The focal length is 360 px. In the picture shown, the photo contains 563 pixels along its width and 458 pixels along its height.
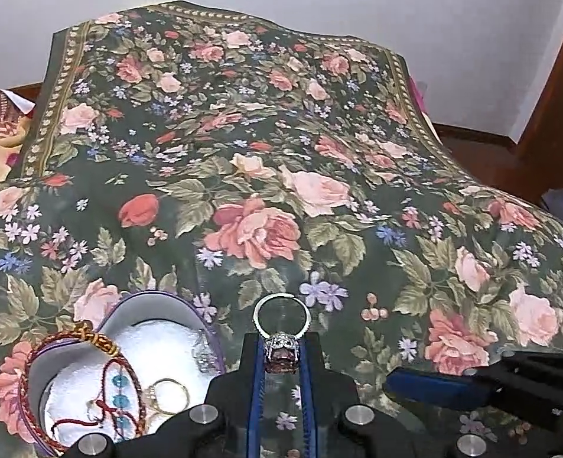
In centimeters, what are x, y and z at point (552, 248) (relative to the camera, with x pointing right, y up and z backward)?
(23.7, -1.3, -25.4)

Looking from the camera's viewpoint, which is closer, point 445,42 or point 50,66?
point 50,66

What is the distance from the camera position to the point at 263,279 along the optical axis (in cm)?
20.5

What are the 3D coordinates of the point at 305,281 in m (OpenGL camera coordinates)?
(0.014, -0.030, -0.209)

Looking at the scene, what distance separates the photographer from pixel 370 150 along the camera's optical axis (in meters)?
0.57

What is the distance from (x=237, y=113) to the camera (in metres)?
0.47

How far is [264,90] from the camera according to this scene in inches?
22.47

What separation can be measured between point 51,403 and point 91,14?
1.45m

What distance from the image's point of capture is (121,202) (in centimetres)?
22.9

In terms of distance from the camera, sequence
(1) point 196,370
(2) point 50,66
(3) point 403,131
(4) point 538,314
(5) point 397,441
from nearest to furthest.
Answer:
(5) point 397,441 < (1) point 196,370 < (4) point 538,314 < (2) point 50,66 < (3) point 403,131

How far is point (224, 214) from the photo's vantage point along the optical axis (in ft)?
0.76

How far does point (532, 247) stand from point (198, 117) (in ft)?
1.40

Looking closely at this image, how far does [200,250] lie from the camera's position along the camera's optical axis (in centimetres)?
21.1

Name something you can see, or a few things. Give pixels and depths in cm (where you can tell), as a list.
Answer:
- dark red stone (282, 357): 11.8 cm
- red cord bracelet (111, 393)
- purple heart-shaped tin (141, 301): 16.7 cm
- dark floral cloth (283, 204): 25.5 cm

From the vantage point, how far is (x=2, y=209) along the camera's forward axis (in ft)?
0.71

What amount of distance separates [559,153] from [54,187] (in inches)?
87.89

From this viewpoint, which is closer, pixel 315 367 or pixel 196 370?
pixel 315 367

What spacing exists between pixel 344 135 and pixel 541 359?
481 mm
